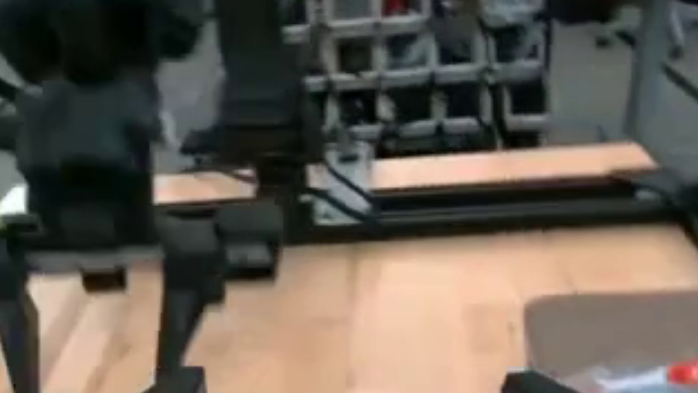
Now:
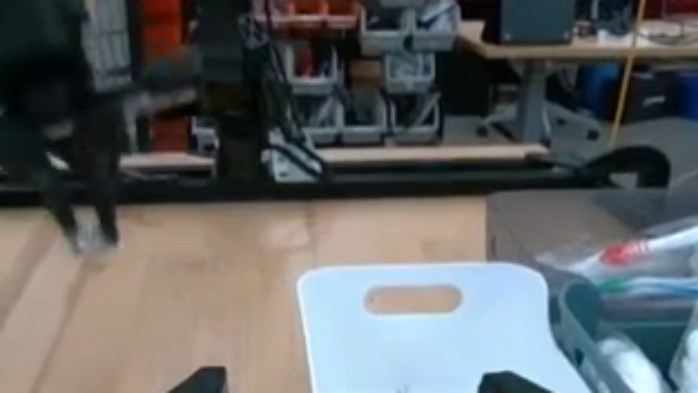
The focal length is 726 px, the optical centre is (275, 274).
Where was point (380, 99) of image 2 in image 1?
[478, 32]
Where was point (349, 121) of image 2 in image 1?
[443, 59]
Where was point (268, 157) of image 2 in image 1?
[309, 200]
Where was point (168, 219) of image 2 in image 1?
hidden
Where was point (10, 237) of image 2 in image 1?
[45, 302]
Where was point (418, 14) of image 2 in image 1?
out of view
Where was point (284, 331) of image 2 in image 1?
out of view
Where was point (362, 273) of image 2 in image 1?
out of view
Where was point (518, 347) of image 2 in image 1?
out of view
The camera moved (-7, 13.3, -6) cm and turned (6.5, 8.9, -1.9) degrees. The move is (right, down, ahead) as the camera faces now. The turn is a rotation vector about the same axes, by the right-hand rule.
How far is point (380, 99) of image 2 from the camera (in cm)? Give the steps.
In image 1: (478, 32)
Lens distortion: small
Corrected for the turn = (478, 32) rotated by (-6.5, -8.9, 1.9) degrees = (362, 131)
Shift in y = 131 - 99 = 32 px
Pixels from centre = 131 - 274 = -143 px
Depth = (focal length * move down - pixels from centre * move ahead) / shift = (726 * 13.3 - (-143) * (-6)) / 32 = (9655.8 - 858) / 32 = 8797.8 / 32 = 274.9 cm
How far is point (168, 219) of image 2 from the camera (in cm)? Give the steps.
In image 1: hidden, so can't triangulate
Estimated depth ~ 75.3 cm
